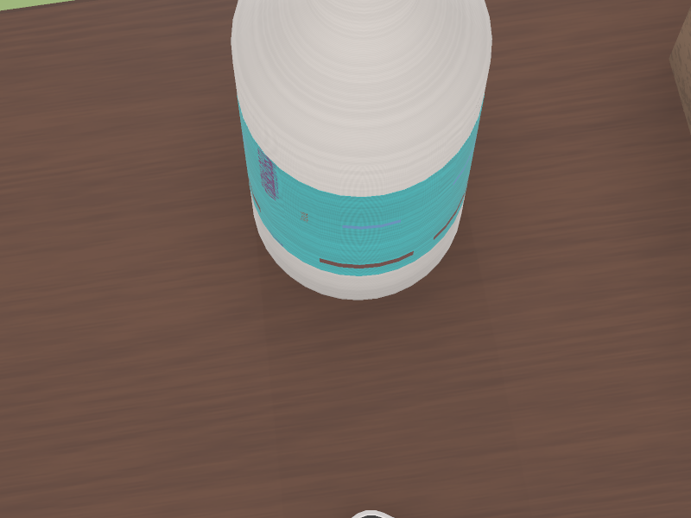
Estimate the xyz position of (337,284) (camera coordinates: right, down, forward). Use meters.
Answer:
(-0.003, 0.009, 0.900)

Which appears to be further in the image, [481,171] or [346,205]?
[481,171]

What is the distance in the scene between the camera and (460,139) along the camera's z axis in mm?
766

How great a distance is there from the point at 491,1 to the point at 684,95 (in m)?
0.079

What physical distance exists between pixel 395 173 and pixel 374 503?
187mm

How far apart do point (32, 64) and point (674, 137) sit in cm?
23.5

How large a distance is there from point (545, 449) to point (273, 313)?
108 millimetres

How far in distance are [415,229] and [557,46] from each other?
13.8cm

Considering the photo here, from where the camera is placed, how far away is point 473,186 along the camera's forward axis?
3.057 ft

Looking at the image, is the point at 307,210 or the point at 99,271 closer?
the point at 307,210

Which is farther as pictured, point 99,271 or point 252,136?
point 99,271

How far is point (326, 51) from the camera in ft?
2.311

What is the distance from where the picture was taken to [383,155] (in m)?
0.738

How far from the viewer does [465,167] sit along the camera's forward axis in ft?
2.702

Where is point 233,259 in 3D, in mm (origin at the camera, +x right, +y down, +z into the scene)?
(-40, 0, 926)

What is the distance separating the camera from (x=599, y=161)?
934mm

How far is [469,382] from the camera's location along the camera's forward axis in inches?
36.05

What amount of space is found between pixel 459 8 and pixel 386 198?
0.256 ft

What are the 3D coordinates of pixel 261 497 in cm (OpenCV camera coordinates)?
(-3.0, 8.4, 90.6)

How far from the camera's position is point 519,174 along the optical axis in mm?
933

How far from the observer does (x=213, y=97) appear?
93.9 cm
